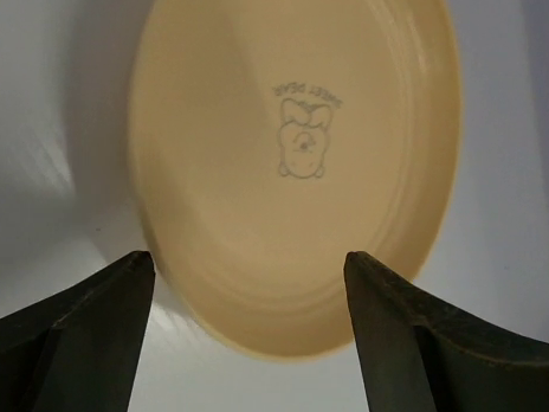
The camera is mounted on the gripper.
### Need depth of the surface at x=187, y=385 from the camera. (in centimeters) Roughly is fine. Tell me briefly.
Looking through the camera, the surface at x=187, y=385 is about 20 centimeters away.

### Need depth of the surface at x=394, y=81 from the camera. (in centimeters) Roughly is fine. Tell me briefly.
Looking through the camera, the surface at x=394, y=81 is about 25 centimeters away.

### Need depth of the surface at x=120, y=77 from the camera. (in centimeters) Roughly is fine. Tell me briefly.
Looking through the camera, the surface at x=120, y=77 is about 16 centimeters away.

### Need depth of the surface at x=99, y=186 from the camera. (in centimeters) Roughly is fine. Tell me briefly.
Looking through the camera, the surface at x=99, y=186 is about 16 centimeters away.

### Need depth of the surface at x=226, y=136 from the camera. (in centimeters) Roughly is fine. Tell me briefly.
Looking through the camera, the surface at x=226, y=136 is about 19 centimeters away.

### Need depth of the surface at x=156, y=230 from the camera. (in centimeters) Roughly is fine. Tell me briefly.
Looking through the camera, the surface at x=156, y=230 is about 16 centimeters away.

